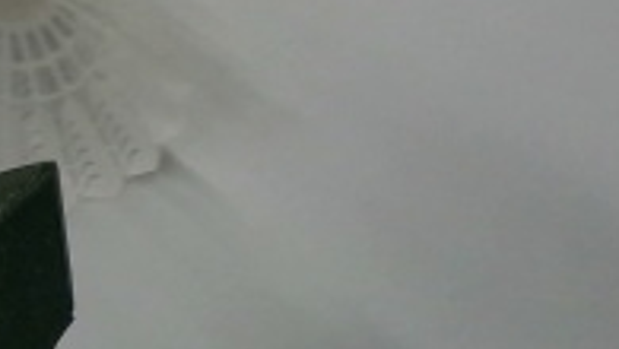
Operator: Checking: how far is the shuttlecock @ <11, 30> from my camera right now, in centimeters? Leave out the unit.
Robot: 20.9
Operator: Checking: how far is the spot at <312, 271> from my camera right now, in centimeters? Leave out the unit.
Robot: 16.3
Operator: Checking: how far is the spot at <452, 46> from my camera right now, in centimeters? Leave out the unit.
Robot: 21.2
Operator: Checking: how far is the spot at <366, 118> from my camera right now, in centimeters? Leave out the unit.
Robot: 19.2
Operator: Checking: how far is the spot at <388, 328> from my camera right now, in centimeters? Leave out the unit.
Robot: 15.5
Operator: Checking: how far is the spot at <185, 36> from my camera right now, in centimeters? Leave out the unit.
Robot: 21.1
